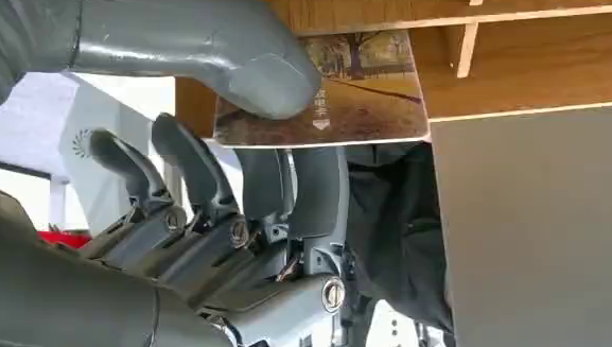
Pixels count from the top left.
What's the camera's distance to the point at x=542, y=307? Measure in cm. Tell me briefly. -> Roughly 27.8 cm from the viewpoint.
From where this photo was taken, how far away is the point at x=473, y=226? Measure in cm. Tell me briefly. -> Roughly 30.6 cm from the viewpoint.
The point at x=557, y=94 is how far from the camera? Measure in cm. Tell me briefly. -> Roughly 16.1 cm from the viewpoint.
Where along the depth axis is the point at x=606, y=270, counting from the camera? Measure in cm. Tell me briefly. -> About 27.9 cm.
Distance from camera: which is greater, the point at x=589, y=282 or the point at x=597, y=98? Answer in a sentence. -> The more distant is the point at x=589, y=282.
